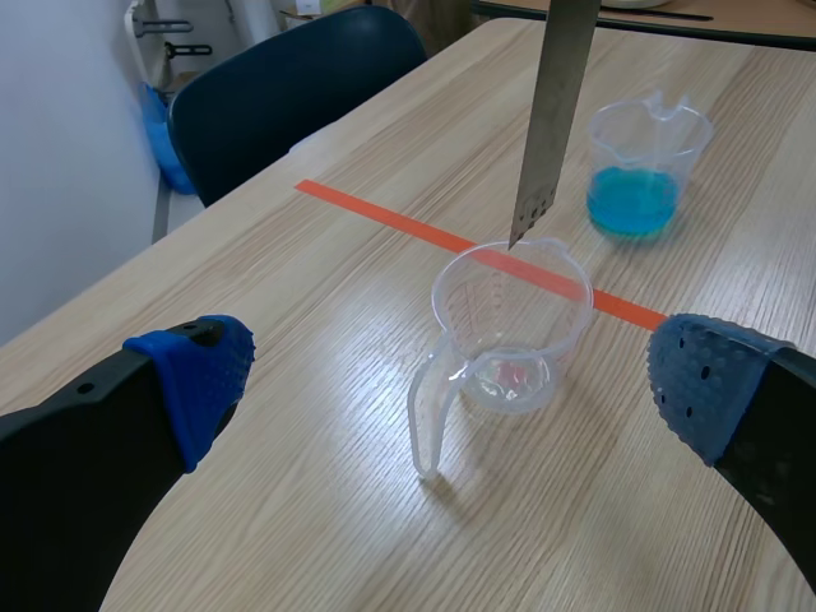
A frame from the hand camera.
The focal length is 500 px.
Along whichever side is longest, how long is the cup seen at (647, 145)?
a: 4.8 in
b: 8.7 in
a

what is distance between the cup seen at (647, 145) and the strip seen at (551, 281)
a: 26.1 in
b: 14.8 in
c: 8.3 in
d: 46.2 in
c

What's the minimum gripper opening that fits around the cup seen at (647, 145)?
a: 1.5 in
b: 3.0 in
b

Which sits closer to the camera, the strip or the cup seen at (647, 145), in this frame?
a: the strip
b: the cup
a

